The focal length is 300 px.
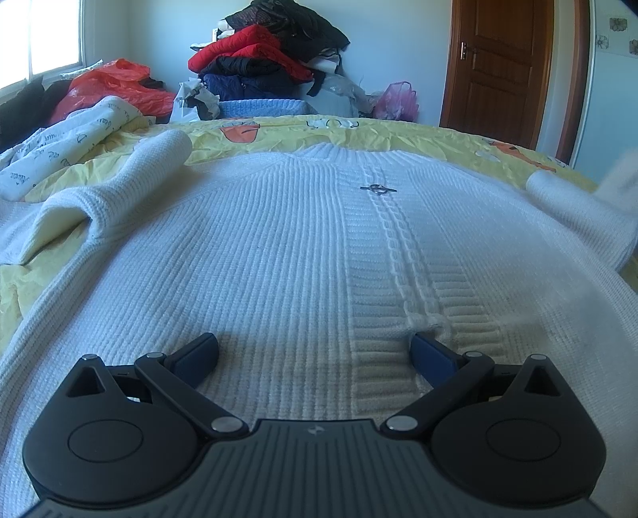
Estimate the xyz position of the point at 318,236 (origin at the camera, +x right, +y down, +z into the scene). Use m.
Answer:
(0.004, -0.021, 0.218)

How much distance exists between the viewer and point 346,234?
22.4 cm

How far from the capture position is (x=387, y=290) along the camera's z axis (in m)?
0.179

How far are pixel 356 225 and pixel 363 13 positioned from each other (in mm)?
2236

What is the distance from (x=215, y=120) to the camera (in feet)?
1.918

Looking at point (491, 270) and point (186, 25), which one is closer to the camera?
point (491, 270)

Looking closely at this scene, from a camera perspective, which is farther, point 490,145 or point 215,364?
point 490,145

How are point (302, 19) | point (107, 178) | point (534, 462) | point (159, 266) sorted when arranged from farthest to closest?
point (302, 19) > point (107, 178) > point (159, 266) > point (534, 462)

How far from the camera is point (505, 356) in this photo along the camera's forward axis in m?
0.137

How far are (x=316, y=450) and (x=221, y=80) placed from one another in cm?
167.1

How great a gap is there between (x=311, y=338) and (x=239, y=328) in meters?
0.038

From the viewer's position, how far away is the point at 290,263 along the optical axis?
0.639 ft

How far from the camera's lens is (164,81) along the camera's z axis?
79.09 inches

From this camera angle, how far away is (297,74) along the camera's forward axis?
1.461 metres

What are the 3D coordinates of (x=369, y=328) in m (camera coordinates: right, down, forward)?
(0.030, 0.034, 0.155)

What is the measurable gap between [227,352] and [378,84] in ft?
7.505

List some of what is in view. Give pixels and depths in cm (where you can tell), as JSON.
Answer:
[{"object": "printed white cloth", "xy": [68, 144]}, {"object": "white ribbed knit sweater", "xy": [279, 239], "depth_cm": 21.3}, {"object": "red plastic bag", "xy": [115, 84], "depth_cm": 61.7}, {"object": "yellow printed bedsheet", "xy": [279, 131], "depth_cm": 44.7}, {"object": "brown door", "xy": [499, 67], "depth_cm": 156.8}, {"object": "small metal clasp", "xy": [378, 189], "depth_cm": 29.3}]

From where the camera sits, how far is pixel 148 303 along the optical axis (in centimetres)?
16.0
